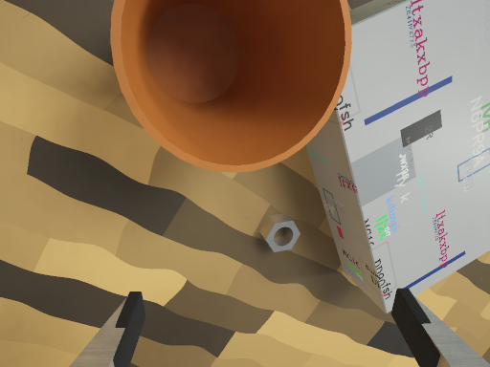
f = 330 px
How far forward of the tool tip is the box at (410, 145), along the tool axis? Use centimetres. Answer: 9 cm
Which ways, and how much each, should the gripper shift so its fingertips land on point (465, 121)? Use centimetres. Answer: right 14 cm, up 5 cm and forward 11 cm
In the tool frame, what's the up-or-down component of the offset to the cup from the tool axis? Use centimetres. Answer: up 8 cm
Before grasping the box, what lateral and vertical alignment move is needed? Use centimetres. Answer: right 10 cm and up 4 cm
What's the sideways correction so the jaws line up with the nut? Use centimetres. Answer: right 2 cm
